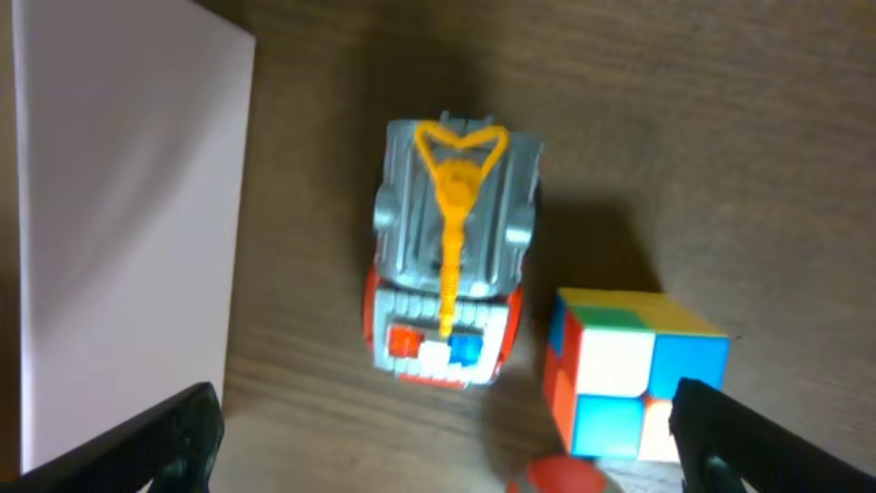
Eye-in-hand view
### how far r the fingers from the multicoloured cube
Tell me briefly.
Around 8.8 centimeters, I'd say.

